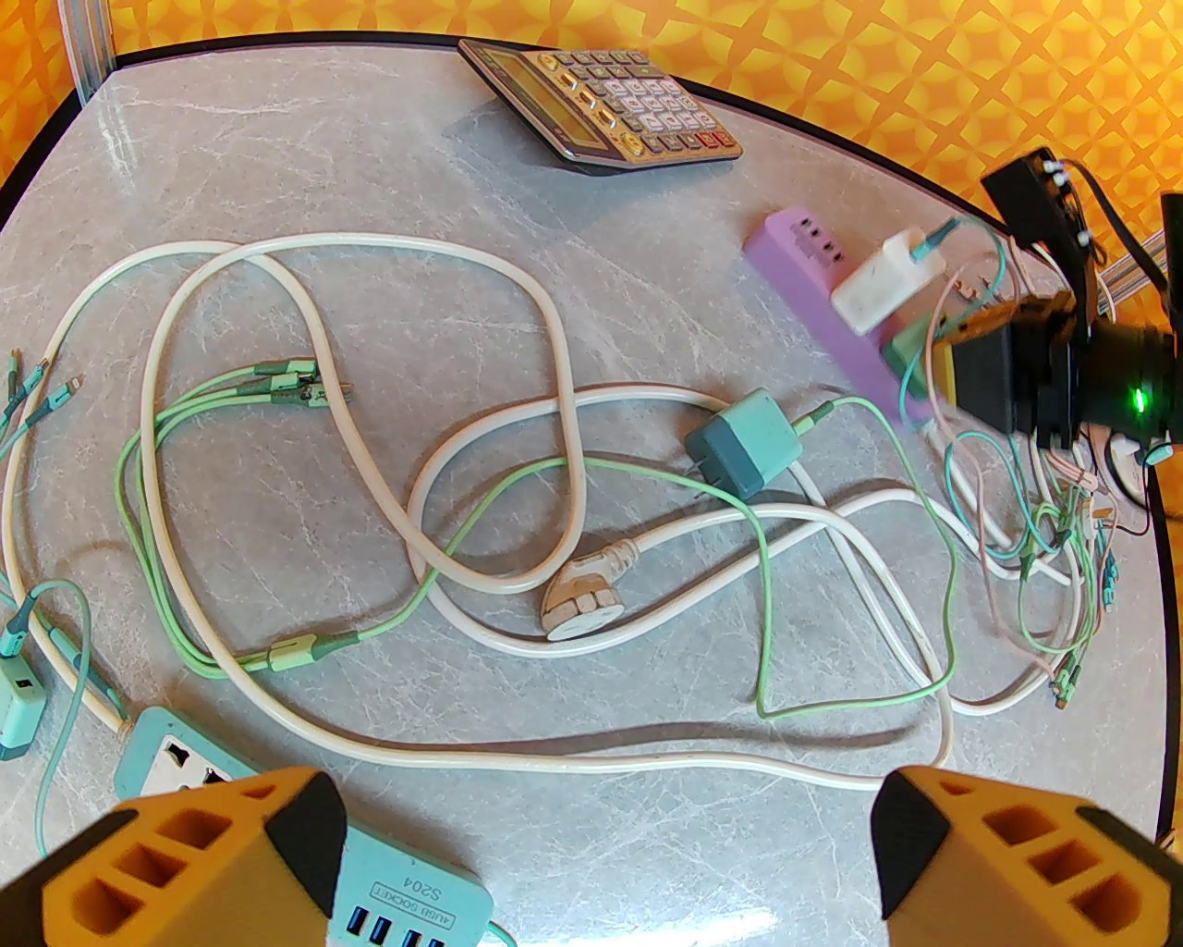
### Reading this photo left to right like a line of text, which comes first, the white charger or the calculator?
The calculator

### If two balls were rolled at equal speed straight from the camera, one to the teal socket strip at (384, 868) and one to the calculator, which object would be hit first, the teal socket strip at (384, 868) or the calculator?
The teal socket strip

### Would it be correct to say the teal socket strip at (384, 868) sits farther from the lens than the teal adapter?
No

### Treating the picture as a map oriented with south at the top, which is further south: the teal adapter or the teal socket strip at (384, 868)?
The teal adapter

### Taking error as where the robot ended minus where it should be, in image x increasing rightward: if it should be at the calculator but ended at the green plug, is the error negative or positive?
Positive

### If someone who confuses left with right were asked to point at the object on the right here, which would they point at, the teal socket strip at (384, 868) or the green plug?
The teal socket strip

